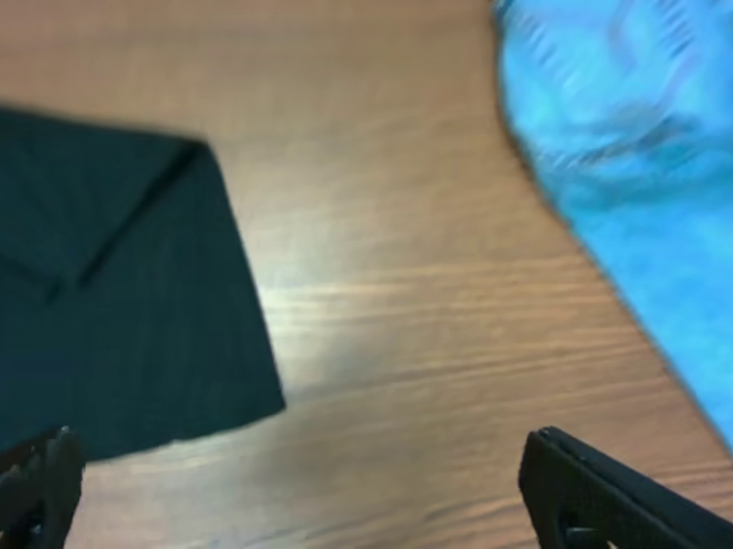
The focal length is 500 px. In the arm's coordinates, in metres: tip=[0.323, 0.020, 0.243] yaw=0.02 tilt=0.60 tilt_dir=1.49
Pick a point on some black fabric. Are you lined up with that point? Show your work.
Black fabric: pixel (38, 299)
Going straight down, the gripper lands at: (277, 382)
Error right in the picture ≈ -0.169 m
Error up in the picture ≈ 0.056 m
Picture right, in the arm's axes = (cos(yaw), sin(yaw)) = (cos(0.02), sin(0.02)) = (1.000, 0.020)
Picture up, in the arm's axes = (-sin(yaw), cos(yaw)) = (-0.020, 1.000)
Move = error right × picture right + error up × picture up = -0.169 × (1.000, 0.020) + 0.056 × (-0.020, 1.000) = (-0.170, 0.053) m
New position = tip + move = (0.323, 0.020) + (-0.170, 0.053) = (0.153, 0.073) m
Distance to move = √((-0.170)² + 0.053²) = 0.178 m
Lined up (within 0.02 m)? 0.178 ≥ 0.02, so no
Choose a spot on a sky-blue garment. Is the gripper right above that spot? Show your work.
Sky-blue garment: pixel (646, 96)
Going straight down, the gripper lands at: (277, 382)
Error right in the picture ≈ 0.279 m
Error up in the picture ≈ 0.214 m
Picture right, in the arm's axes = (cos(yaw), sin(yaw)) = (cos(0.02), sin(0.02)) = (1.000, 0.020)
Picture up, in the arm's axes = (-sin(yaw), cos(yaw)) = (-0.020, 1.000)
Move = error right × picture right + error up × picture up = 0.279 × (1.000, 0.020) + 0.214 × (-0.020, 1.000) = (0.275, 0.220) m
New position = tip + move = (0.323, 0.020) + (0.275, 0.220) = (0.598, 0.240) m
Distance to move = √(0.275² + 0.220²) = 0.352 m
Lined up (within 0.02 m)? 0.352 ≥ 0.02, so no
